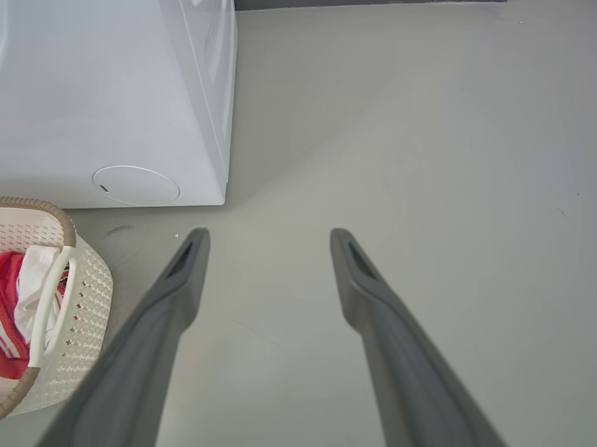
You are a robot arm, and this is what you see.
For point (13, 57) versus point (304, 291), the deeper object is point (304, 291).
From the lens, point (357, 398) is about 394 millimeters away.
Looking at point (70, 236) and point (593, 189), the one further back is point (593, 189).
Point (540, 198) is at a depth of 523 millimeters.
